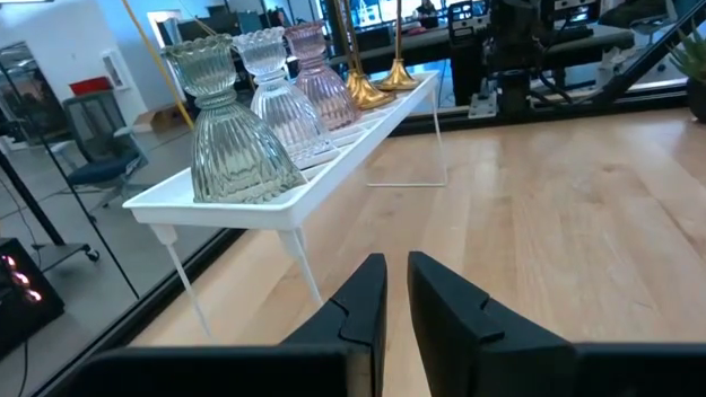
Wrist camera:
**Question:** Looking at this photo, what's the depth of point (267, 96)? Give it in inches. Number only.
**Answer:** 11

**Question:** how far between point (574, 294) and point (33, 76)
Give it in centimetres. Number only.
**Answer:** 576

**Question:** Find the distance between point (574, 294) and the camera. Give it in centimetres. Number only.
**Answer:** 28

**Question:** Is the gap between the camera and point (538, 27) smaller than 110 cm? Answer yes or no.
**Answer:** yes

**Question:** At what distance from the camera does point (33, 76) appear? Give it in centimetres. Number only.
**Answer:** 427

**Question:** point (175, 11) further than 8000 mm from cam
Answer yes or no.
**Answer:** no

